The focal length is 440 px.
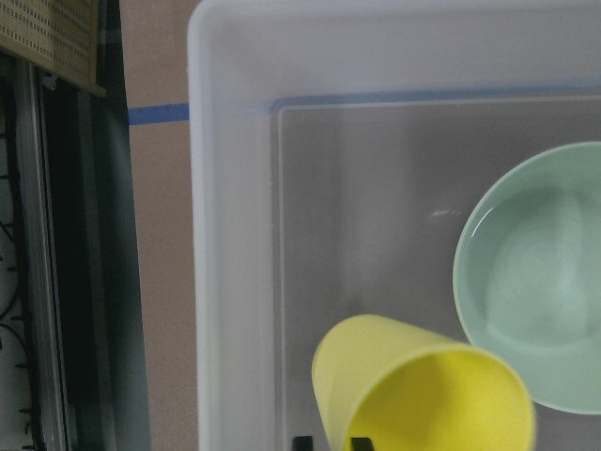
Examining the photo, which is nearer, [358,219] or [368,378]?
[368,378]

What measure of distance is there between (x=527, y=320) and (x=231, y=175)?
175mm

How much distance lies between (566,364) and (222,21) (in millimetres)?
236

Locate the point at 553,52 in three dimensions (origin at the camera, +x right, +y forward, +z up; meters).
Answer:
(0.111, 0.191, 0.077)

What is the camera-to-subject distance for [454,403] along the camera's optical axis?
0.661 feet

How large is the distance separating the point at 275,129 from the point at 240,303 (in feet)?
0.33

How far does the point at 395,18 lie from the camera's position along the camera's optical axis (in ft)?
0.51

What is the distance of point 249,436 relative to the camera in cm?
21.4

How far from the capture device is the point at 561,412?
0.23m

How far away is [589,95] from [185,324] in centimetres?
25.5

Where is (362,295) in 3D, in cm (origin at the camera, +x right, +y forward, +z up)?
(3.4, 24.4, -3.8)

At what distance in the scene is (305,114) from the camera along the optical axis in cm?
24.4

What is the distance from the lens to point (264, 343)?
24.8 centimetres

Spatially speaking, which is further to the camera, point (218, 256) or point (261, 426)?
point (261, 426)

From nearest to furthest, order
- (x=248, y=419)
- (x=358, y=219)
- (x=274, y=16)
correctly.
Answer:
1. (x=274, y=16)
2. (x=248, y=419)
3. (x=358, y=219)

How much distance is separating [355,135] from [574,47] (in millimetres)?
106

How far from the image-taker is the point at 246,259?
0.685 ft

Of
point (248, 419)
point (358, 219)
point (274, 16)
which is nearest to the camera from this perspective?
point (274, 16)

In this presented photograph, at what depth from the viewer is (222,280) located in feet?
0.55

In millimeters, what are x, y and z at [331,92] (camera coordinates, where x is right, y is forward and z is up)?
(17, 238, 74)

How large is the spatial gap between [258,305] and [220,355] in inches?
2.81

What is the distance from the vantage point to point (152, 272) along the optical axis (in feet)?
0.85

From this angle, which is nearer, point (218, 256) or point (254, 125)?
point (218, 256)
